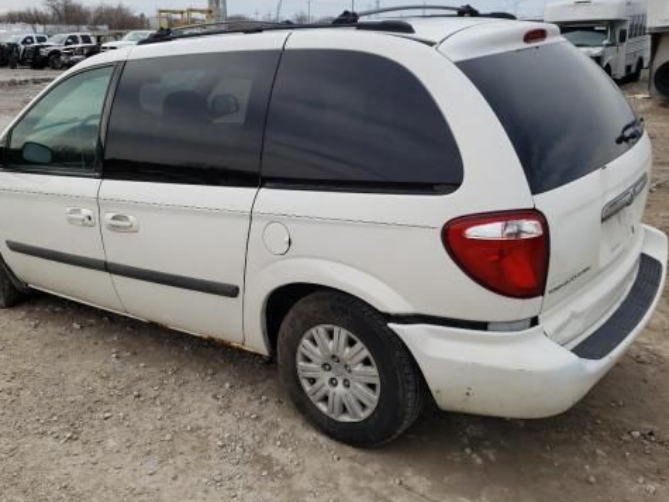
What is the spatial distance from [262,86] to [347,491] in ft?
5.66

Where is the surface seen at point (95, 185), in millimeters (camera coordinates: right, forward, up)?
(-1224, 3496, 335)

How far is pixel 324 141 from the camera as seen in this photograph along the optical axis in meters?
2.78

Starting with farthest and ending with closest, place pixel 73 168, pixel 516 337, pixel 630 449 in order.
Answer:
pixel 73 168, pixel 630 449, pixel 516 337

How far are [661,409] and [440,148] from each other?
70.4 inches

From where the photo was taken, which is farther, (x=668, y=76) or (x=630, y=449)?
(x=668, y=76)

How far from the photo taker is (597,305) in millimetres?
2834

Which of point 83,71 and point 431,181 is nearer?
point 431,181

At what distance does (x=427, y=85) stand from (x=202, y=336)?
1683 mm

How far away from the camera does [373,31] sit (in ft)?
9.30

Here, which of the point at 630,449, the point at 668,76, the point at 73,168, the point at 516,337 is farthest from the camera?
the point at 668,76

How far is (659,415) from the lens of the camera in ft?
10.7

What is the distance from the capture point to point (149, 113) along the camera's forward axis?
3341 millimetres

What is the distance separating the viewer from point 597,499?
2.72 meters

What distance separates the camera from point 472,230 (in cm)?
242

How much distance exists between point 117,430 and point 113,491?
0.44m

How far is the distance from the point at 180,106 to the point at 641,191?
2.18 meters

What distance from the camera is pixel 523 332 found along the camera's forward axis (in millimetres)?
2507

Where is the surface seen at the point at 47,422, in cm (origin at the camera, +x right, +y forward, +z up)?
(-137, 329, -81)

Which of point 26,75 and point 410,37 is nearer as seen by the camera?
point 410,37

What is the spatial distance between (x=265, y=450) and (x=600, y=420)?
1.53 m

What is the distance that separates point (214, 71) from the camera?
318 centimetres

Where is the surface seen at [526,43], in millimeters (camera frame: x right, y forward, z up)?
(808, 2909, 878)
